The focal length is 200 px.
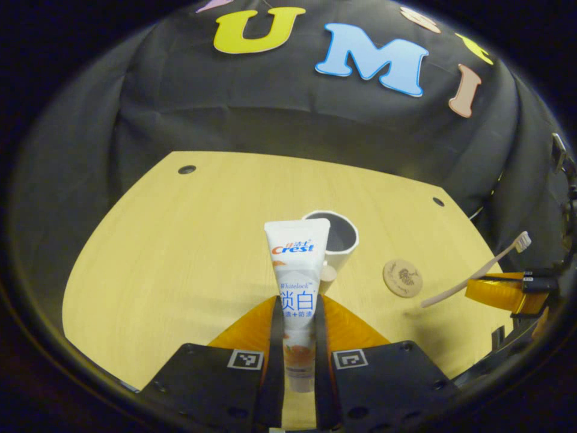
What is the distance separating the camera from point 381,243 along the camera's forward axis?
412 mm

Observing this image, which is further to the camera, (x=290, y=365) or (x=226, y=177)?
(x=226, y=177)

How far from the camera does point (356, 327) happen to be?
8.8 centimetres

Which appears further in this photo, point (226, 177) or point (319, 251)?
point (226, 177)

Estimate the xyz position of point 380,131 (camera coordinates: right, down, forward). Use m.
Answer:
(0.335, -0.365, 0.595)

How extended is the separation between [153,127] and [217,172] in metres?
0.494

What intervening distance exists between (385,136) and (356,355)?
2.511 ft

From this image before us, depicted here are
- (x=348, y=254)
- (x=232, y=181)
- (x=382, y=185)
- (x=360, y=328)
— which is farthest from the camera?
(x=382, y=185)

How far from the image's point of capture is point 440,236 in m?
0.456

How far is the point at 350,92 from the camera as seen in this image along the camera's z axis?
0.509 m

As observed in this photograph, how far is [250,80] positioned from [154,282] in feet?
2.369

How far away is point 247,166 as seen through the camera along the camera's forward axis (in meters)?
0.629

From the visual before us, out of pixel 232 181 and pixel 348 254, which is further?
pixel 232 181

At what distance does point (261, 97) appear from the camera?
21.79 inches

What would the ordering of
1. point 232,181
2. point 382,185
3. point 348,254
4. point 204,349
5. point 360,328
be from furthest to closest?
point 382,185, point 232,181, point 348,254, point 360,328, point 204,349

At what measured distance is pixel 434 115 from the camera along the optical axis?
0.497 metres

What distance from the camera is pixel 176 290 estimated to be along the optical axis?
0.262 m

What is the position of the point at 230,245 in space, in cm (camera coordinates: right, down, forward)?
(-11.3, 6.3, 35.7)

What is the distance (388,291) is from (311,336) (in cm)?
28.2

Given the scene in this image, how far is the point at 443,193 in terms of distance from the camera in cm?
72.3

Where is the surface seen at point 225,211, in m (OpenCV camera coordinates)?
(-0.148, -0.014, 0.432)

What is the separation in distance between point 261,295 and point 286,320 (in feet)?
0.626

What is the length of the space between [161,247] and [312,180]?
474 millimetres
